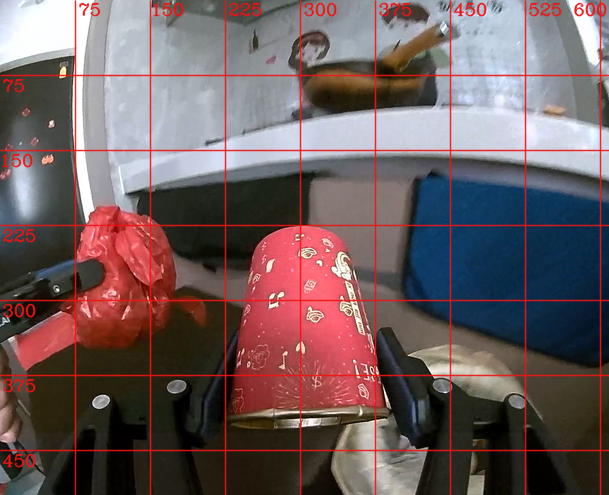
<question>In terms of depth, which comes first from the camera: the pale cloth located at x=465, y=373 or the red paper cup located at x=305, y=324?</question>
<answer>the red paper cup</answer>
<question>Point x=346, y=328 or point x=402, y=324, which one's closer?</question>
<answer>point x=346, y=328</answer>
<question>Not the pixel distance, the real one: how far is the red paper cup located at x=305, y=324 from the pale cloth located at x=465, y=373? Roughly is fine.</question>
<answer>34 centimeters</answer>
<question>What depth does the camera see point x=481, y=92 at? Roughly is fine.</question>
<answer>59 centimeters</answer>
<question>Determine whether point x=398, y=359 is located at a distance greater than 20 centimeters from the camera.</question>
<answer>no</answer>
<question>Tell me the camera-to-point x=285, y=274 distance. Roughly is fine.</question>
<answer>11 centimeters</answer>
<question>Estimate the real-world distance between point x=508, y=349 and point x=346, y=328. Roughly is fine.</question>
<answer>34 centimeters</answer>
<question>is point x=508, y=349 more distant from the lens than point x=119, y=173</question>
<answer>no</answer>
